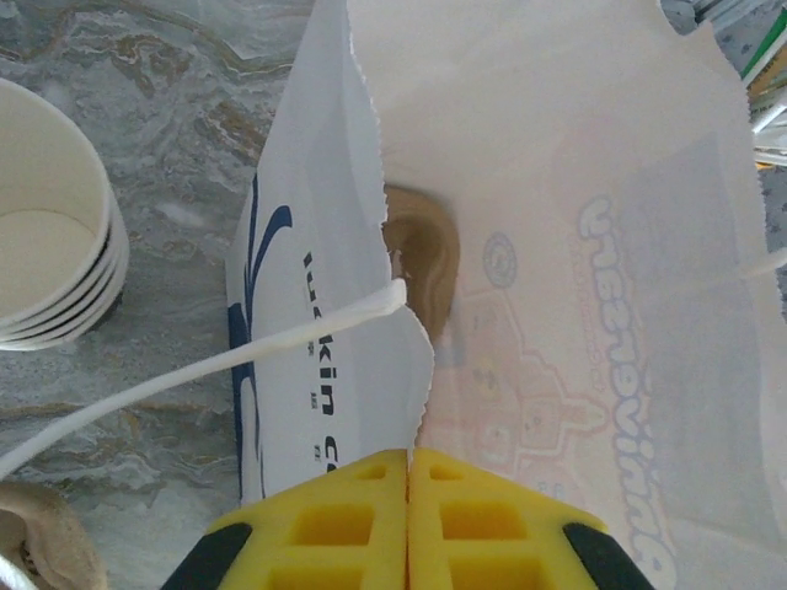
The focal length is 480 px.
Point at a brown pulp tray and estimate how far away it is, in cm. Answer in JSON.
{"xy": [421, 252], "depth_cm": 25.2}
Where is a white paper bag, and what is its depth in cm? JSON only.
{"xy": [553, 246], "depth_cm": 20.3}
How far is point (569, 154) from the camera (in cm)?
18.1
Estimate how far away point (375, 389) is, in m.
0.101
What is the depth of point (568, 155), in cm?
18.2
